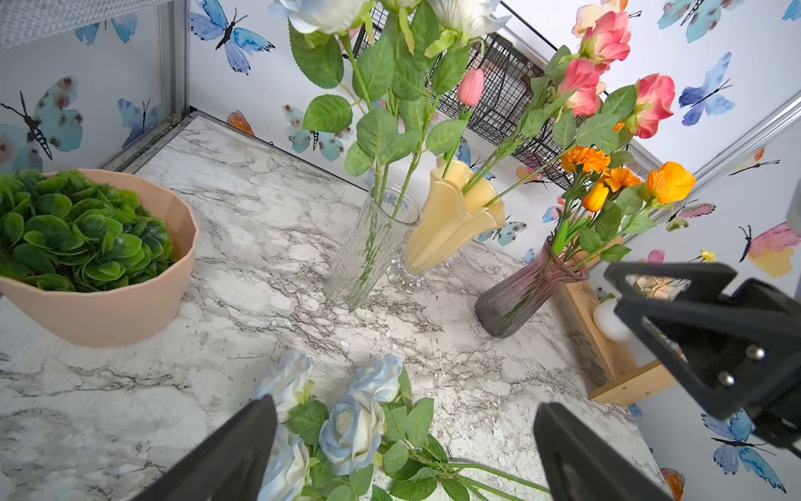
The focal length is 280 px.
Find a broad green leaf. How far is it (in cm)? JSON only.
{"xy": [329, 113], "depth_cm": 27.4}
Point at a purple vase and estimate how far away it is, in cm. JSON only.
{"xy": [507, 305], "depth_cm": 54.8}
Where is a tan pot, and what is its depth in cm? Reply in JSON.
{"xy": [118, 317], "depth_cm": 24.7}
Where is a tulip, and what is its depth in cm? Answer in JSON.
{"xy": [593, 201], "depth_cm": 49.2}
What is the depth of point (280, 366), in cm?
30.6
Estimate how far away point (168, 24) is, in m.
0.480
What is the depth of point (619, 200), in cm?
51.0
